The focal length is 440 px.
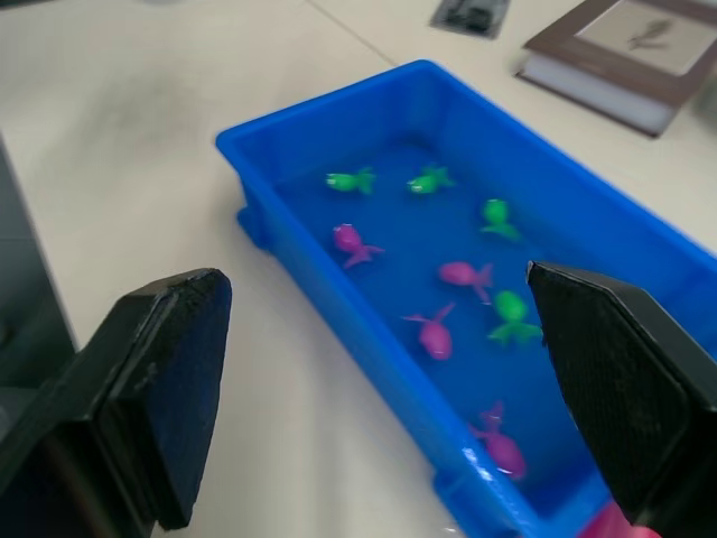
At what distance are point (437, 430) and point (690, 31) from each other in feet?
1.759

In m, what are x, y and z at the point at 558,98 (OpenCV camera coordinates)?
(0.213, -0.178, 0.464)

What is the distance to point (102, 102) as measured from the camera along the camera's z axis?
44.2cm

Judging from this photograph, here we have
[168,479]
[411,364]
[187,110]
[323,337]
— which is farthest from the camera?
[187,110]

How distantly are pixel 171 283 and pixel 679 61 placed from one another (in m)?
0.554

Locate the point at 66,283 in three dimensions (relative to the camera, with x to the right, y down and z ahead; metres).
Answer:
(-0.210, 0.013, 0.312)

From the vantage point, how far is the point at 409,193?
34.6 centimetres

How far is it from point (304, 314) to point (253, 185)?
0.302ft

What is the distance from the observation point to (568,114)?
1.456ft

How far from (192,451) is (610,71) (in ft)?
1.687

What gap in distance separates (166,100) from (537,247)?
38.1 cm

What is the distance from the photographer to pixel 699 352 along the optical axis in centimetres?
6.0

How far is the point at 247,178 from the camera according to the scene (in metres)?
0.270

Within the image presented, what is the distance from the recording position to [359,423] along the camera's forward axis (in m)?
0.259

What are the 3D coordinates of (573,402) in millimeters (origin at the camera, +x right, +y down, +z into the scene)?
(40, 25, 81)

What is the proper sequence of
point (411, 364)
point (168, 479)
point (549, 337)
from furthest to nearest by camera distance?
1. point (411, 364)
2. point (549, 337)
3. point (168, 479)

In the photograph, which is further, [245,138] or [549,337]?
[245,138]

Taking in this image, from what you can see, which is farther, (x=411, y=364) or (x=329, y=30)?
(x=329, y=30)

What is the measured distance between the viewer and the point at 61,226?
34.5 centimetres

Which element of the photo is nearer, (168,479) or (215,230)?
(168,479)

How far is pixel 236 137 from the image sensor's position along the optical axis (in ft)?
0.959

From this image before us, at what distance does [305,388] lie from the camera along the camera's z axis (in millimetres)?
273

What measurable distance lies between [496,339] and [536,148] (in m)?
0.133
